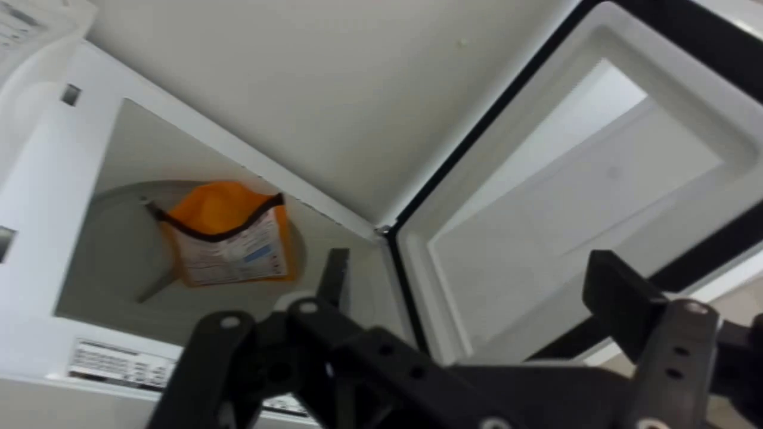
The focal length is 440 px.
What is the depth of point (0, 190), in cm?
28.7
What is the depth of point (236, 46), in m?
0.416
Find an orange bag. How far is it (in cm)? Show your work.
Position in the image: (226, 225)
Edge pixels: (165, 236), (288, 229)
Span in the image = √((288 − 165)² + (236 − 229)²) = 123 px
Real span ≈ 13.5 cm
Depth = focal length × real span / span in the image = 440 × 13.5 / 123 = 48.3 cm
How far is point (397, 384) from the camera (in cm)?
8.1
